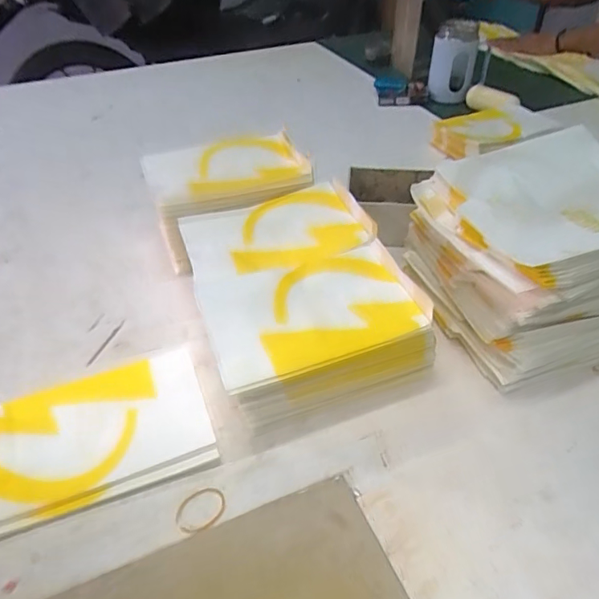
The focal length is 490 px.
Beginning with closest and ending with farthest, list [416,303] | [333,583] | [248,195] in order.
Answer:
[333,583] < [416,303] < [248,195]

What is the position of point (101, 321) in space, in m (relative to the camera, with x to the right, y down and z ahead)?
(-0.207, 0.023, 0.515)

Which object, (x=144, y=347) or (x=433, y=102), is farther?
(x=433, y=102)

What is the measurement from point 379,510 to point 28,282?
18.39 inches

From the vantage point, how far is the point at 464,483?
383 mm

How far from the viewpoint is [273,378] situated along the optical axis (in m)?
0.375

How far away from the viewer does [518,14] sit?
1165mm

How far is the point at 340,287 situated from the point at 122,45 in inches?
67.24

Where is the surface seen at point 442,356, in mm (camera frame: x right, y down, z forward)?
(138, 55, 476)

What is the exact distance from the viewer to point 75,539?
0.358 meters

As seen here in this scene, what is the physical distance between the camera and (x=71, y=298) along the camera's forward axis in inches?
21.40

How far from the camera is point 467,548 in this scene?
0.348 meters

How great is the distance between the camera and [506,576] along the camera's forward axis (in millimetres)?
334

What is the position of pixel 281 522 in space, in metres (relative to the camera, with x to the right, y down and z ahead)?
(-0.013, 0.163, 0.361)

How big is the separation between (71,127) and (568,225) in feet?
2.895

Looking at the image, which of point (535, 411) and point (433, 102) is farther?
point (433, 102)

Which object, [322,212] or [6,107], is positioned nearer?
[322,212]

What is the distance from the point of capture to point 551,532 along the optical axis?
354mm

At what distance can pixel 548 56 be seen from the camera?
1.075 m

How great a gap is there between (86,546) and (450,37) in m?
0.964

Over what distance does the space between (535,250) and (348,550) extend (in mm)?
278

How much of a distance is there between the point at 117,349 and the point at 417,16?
37.16 inches

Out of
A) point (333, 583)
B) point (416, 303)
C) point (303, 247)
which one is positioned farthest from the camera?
point (303, 247)
